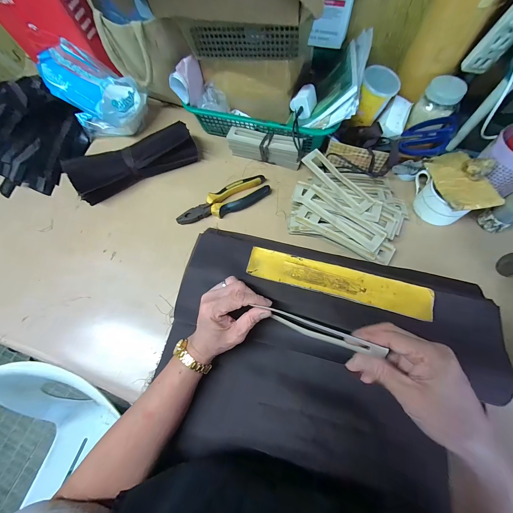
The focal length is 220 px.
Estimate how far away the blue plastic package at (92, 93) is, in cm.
52.8
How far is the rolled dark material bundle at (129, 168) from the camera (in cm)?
48.2
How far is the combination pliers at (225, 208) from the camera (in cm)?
46.9
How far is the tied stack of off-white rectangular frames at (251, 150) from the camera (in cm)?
49.5
